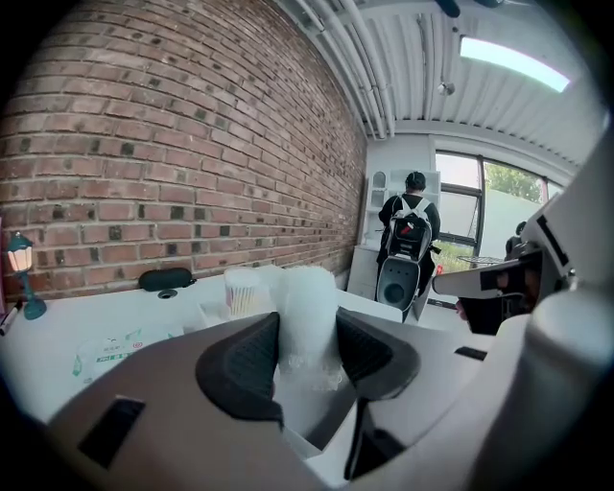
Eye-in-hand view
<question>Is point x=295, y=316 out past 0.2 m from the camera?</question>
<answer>No</answer>
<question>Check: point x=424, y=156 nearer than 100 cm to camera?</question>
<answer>No</answer>
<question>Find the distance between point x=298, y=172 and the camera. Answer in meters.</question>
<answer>0.828 m</answer>
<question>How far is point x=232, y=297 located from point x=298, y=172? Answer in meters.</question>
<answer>0.824 m</answer>
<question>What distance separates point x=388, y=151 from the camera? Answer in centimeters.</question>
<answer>202.8 cm</answer>
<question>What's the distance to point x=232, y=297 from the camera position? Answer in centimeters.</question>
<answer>18.9 cm</answer>
